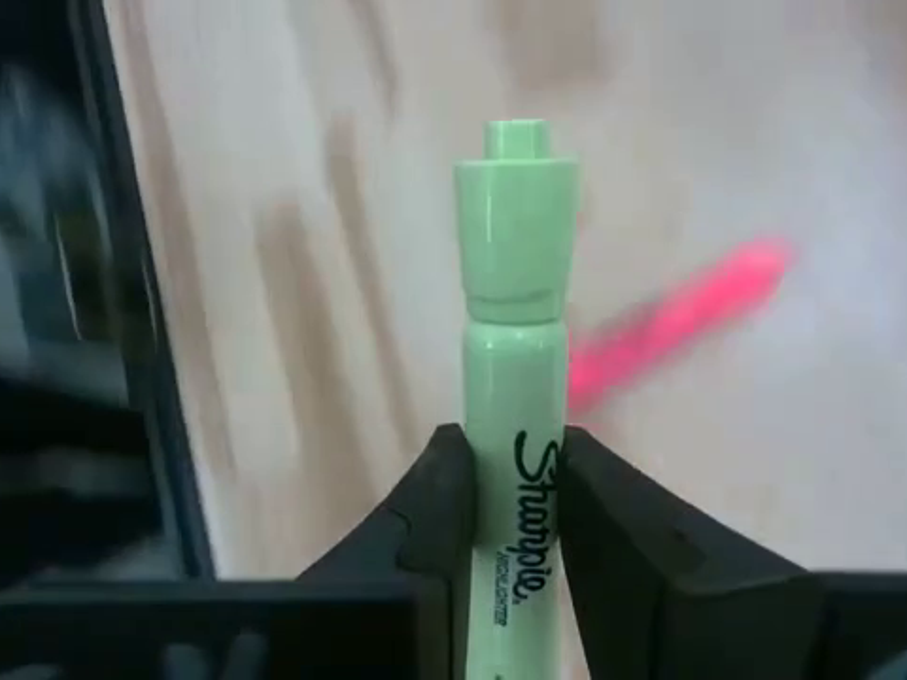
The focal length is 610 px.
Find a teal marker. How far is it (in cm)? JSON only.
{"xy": [516, 187], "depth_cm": 8.2}
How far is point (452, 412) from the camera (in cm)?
24.3
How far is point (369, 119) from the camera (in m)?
0.26
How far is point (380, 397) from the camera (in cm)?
25.1
